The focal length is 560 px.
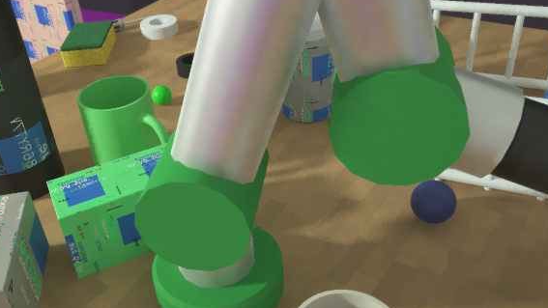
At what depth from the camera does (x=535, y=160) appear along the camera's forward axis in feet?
1.182

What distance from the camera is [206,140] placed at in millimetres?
355

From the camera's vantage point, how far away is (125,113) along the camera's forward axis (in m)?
0.545

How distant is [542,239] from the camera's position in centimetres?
51.6

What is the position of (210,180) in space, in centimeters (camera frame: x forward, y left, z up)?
(36.5, 4.2, -1.7)

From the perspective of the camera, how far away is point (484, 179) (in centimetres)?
56.8

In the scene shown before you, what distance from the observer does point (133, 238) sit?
50.0cm

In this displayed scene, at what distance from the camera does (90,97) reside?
0.588m

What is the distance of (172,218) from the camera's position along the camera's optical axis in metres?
0.379

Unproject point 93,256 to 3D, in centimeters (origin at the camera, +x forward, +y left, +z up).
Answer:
(48.8, 16.1, -9.1)

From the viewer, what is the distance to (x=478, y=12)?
69.5cm
